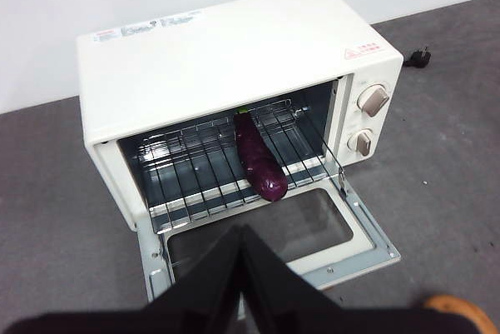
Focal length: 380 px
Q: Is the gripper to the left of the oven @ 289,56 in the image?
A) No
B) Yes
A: B
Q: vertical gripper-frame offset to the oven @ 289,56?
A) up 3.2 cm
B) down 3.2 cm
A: A
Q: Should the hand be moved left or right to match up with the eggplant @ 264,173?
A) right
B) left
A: A
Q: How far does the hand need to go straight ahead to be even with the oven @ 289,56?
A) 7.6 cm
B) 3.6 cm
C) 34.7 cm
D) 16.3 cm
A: C
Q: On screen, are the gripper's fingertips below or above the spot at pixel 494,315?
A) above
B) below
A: A
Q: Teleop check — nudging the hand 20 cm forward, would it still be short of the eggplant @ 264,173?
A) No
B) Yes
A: B
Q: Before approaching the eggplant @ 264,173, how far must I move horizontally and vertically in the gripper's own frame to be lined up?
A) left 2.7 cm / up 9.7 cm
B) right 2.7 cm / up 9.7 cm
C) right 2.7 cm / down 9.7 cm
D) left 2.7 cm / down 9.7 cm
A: C
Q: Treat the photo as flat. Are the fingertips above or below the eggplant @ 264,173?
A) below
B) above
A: A
